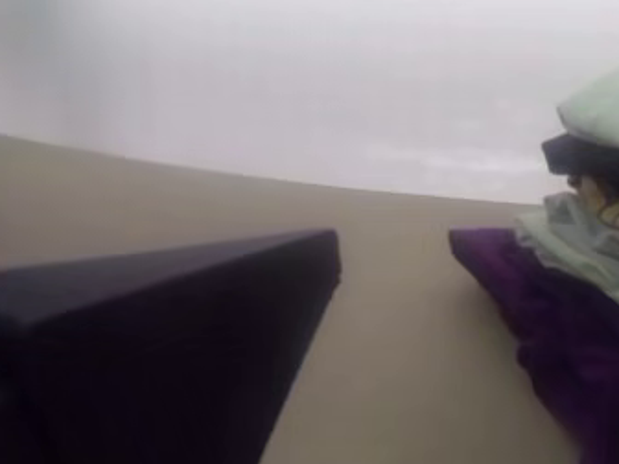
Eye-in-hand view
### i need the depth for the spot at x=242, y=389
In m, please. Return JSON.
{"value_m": 0.088}

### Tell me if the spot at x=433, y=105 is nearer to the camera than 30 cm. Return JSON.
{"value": false}

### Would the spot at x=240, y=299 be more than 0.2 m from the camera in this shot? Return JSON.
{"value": false}

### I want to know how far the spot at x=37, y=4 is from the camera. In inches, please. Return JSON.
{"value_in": 35.3}

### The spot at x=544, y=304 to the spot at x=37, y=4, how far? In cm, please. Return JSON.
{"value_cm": 88.7}

